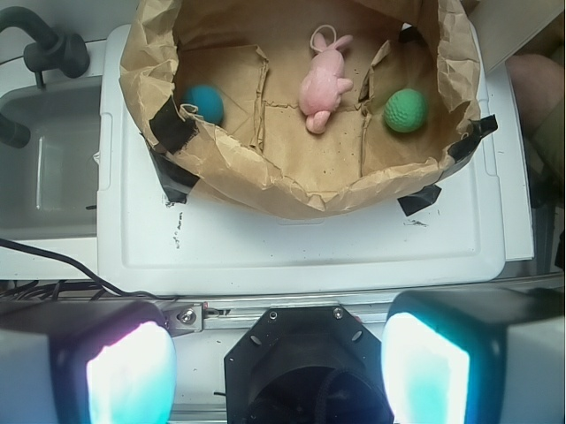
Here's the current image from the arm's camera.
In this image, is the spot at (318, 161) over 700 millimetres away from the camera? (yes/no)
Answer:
No.
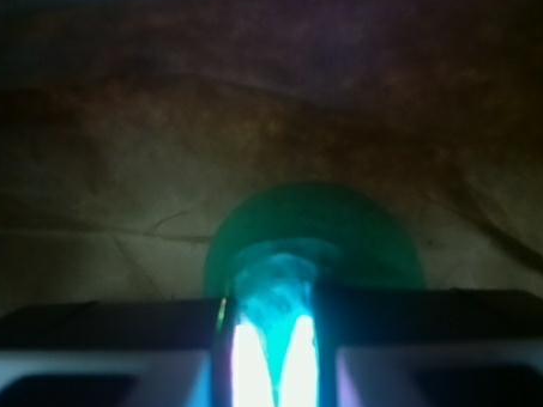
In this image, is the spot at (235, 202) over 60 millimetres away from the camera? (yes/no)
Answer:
Yes.
